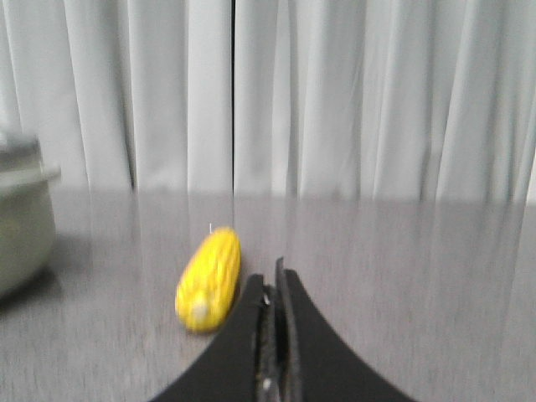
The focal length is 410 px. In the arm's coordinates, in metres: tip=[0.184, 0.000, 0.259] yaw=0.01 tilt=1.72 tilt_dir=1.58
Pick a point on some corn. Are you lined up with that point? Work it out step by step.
Corn: pixel (207, 285)
Going straight down, the gripper lands: below the picture
Error right in the picture ~ -0.056 m
Error up in the picture ~ 0.219 m
Picture right, in the arm's axes = (cos(yaw), sin(yaw)) = (cos(0.01), sin(0.01)) = (1.000, 0.010)
Picture up, in the arm's axes = (-sin(yaw), cos(yaw)) = (-0.010, 1.000)
Move = error right * picture right + error up * picture up = -0.056 * (1.000, 0.010) + 0.219 * (-0.010, 1.000) = (-0.058, 0.218) m
Target = tip + move = (0.184, 0.000) + (-0.058, 0.218) = (0.126, 0.218) m
Distance to move = sqrt((-0.058)**2 + 0.218**2) = 0.226 m
Lined up (within 0.02 m)? 0.226 >= 0.02, so no
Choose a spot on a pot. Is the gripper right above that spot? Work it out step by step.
Pot: pixel (27, 217)
Going straight down, the gripper lands: below the picture
Error right in the picture ~ -0.234 m
Error up in the picture ~ 0.275 m
Picture right, in the arm's axes = (cos(yaw), sin(yaw)) = (cos(0.01), sin(0.01)) = (1.000, 0.010)
Picture up, in the arm's axes = (-sin(yaw), cos(yaw)) = (-0.010, 1.000)
Move = error right * picture right + error up * picture up = -0.234 * (1.000, 0.010) + 0.275 * (-0.010, 1.000) = (-0.237, 0.273) m
Target = tip + move = (0.184, 0.000) + (-0.237, 0.273) = (-0.053, 0.273) m
Distance to move = sqrt((-0.237)**2 + 0.273**2) = 0.362 m
Lined up (within 0.02 m)? 0.362 >= 0.02, so no
